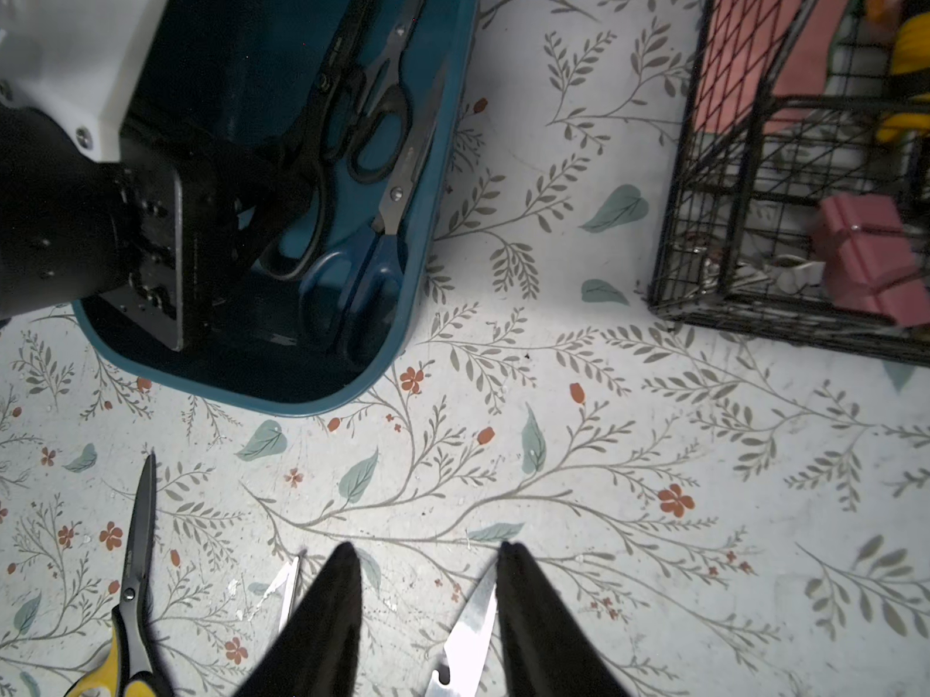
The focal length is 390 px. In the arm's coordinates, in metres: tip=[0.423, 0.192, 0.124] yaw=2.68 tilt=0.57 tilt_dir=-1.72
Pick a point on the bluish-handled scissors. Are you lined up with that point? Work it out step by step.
Bluish-handled scissors: pixel (366, 251)
Going straight down, the gripper lands at: (479, 461)
Offset right in the image ≈ -0.059 m
Offset up in the image ≈ 0.103 m
Image right, in the arm's axes = (cos(yaw), sin(yaw)) = (cos(2.68), sin(2.68)) = (-0.895, 0.445)
Image up, in the arm's axes = (-sin(yaw), cos(yaw)) = (-0.445, -0.895)
Move = offset right × image right + offset up × image up = -0.059 × (-0.895, 0.445) + 0.103 × (-0.445, -0.895) = (0.007, -0.118) m
Goal = tip + move = (0.423, 0.192) + (0.007, -0.118) = (0.430, 0.074) m
Distance to move = √(0.007² + (-0.118)²) = 0.118 m
Lined up (within 0.02 m)? 0.118 ≥ 0.02, so no
